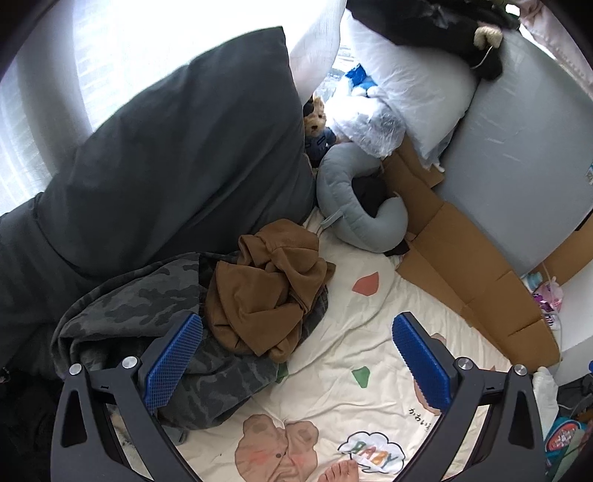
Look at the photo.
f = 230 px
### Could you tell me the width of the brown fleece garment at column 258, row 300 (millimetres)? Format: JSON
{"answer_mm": 192}

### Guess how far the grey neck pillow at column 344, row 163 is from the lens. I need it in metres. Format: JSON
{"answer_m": 0.51}

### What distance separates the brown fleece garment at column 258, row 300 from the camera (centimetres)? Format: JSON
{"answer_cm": 36}

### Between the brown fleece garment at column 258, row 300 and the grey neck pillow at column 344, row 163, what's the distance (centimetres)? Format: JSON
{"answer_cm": 37}

